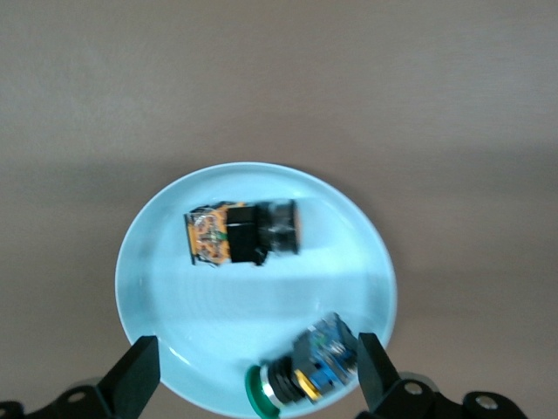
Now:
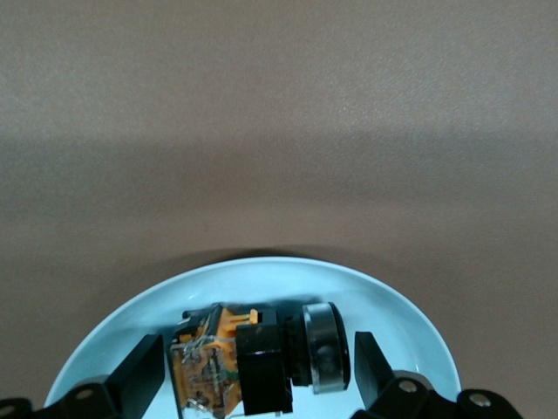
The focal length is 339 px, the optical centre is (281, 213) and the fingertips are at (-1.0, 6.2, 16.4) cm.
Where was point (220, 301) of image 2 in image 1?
[223, 200]
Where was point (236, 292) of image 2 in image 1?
[233, 193]
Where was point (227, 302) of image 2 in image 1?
[228, 201]
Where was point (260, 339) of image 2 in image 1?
[242, 215]
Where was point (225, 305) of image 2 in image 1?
[226, 202]
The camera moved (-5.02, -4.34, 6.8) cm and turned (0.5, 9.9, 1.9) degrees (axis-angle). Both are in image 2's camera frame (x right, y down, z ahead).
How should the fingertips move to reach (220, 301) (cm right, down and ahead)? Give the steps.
In image 1: (223, 200)
Lens distortion: small
Corrected for the turn = (223, 200) rotated by (-0.5, -9.9, -1.9) degrees = (160, 205)
Parallax in y = 205 - 301 = -96 px
Pixels from centre = 205 - 213 = -8 px
Depth = (focal length · move down - pixels from centre · move ahead) / parallax = (339 · (-4.34) - (-8) · 6.8) / (-96) = (-1471.26 - (-54.4)) / (-96) = -1416.86 / (-96) = 14.8 cm
Right of the camera = (x - centre x) · depth / focal length = (220 - 281) · 14.8 / 339 = -2.7 cm
Down from the camera = (y - centre y) · depth / focal length = (301 - 213) · 14.8 / 339 = 3.8 cm
From the fingertips = (right, down, depth) - fingertips = (-2.7, 3.8, 14.8) - (-1.0, 6.2, 16.4) = (-1.7, -2.4, -1.6) cm
If I closed now, would that point be between the fingertips? no
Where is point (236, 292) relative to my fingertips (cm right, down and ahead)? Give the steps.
In image 1: (233, 193)
Lens distortion: small
Corrected for the turn = (233, 193) rotated by (-0.5, -9.9, -1.9) degrees = (171, 198)
Parallax in y = 198 - 292 = -94 px
Pixels from centre = 198 - 213 = -15 px
Depth = (focal length · move down - pixels from centre · move ahead) / parallax = (339 · (-4.34) - (-15) · 6.8) / (-94) = (-1471.26 - (-102)) / (-94) = -1369.26 / (-94) = 14.6 cm
Right of the camera = (x - centre x) · depth / focal length = (236 - 281) · 14.6 / 339 = -1.9 cm
Down from the camera = (y - centre y) · depth / focal length = (292 - 213) · 14.6 / 339 = 3.4 cm
From the fingertips = (right, down, depth) - fingertips = (-1.9, 3.4, 14.6) - (-1.0, 6.2, 16.4) = (-0.9, -2.8, -1.8) cm
If I closed now, would that point be between the fingertips? no
